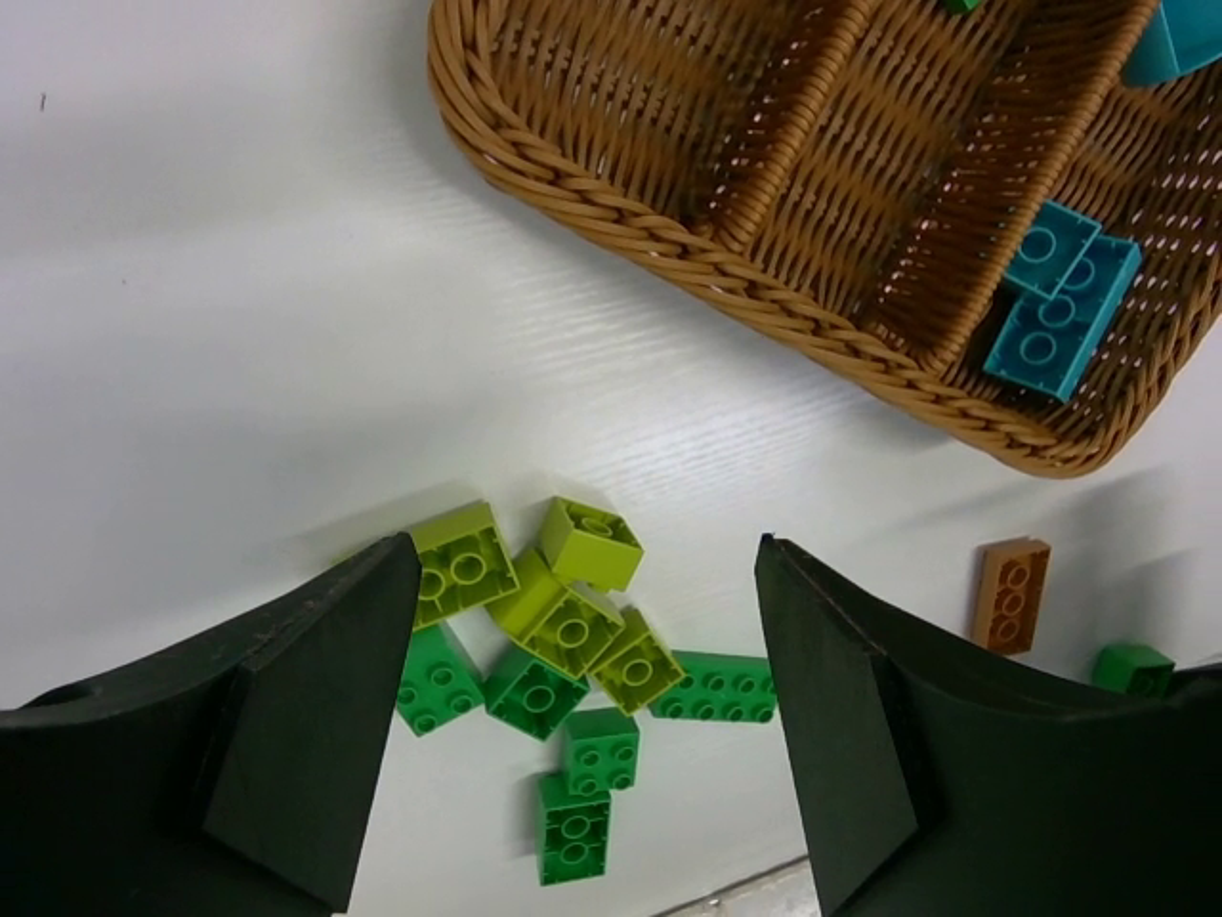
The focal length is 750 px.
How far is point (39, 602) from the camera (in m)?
0.26
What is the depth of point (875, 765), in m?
0.09
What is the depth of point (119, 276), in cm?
23.3
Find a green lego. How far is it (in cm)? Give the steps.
Location: (587, 543)
Edges: (540, 532), (639, 561)
Size in the image = √((639 - 540)² + (561 - 532)²) = 103 px
True size ≈ 4.1 cm
Distance from the camera = focal length · true size / size in the image = 750 · 4.1 / 103 = 29.9 cm
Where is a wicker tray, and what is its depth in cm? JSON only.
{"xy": [829, 167], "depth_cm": 27.8}
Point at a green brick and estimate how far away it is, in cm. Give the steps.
Location: (600, 736)
Edges: (600, 709), (600, 791)
Size in the image = 791 - 709 = 82 px
True size ≈ 3.7 cm
Distance from the camera = focal length · true size / size in the image = 750 · 3.7 / 82 = 33.8 cm
